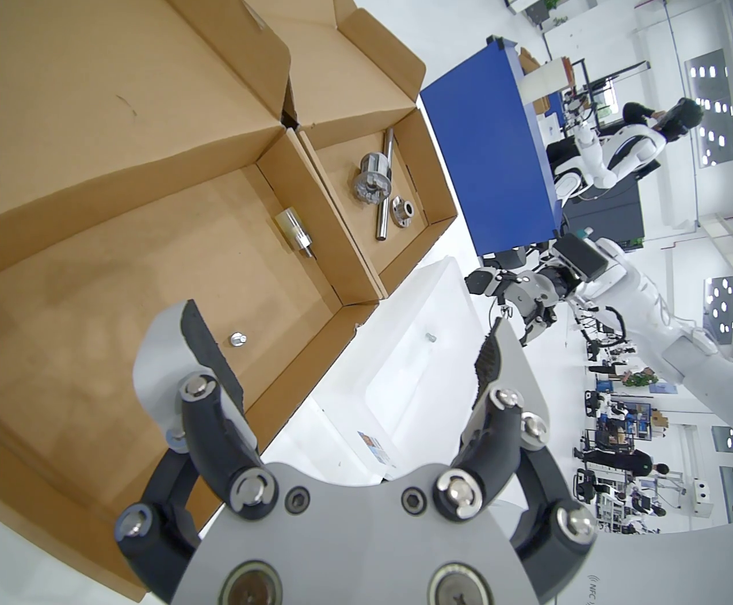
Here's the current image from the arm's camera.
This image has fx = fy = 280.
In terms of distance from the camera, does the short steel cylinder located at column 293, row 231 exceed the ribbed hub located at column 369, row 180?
No.

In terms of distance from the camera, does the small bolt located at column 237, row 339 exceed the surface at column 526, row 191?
No.

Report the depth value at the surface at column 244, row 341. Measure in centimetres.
About 25.7cm.

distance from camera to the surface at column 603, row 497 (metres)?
About 4.320m.

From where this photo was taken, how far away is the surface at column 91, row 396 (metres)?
About 0.177m.

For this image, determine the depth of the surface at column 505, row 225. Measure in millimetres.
About 1003mm.

